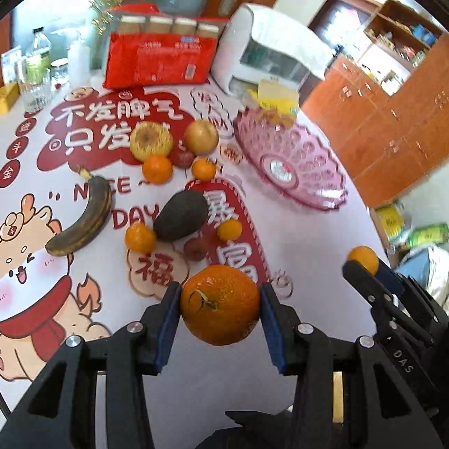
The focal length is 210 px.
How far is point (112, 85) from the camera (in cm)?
37.4
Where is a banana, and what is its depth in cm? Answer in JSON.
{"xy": [75, 237], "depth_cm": 21.9}
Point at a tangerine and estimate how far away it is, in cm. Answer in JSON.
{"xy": [221, 298], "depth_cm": 9.6}
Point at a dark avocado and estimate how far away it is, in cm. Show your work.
Location: (184, 214)
Endpoints: (153, 228), (206, 202)
Apparent size = √((206 - 153)² + (228 - 202)²) = 59 px
Physical size ≈ 7.7 cm
Depth = focal length × physical size / apparent size = 210 × 7.7 / 59 = 27.4 cm
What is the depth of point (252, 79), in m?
0.455
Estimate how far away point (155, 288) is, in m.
0.255
